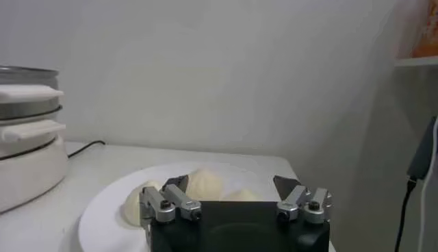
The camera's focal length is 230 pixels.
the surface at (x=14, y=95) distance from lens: 313 millimetres
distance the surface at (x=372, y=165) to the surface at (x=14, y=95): 825 millimetres
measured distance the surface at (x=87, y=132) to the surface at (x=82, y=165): 170 millimetres
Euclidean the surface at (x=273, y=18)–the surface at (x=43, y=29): 612 millimetres
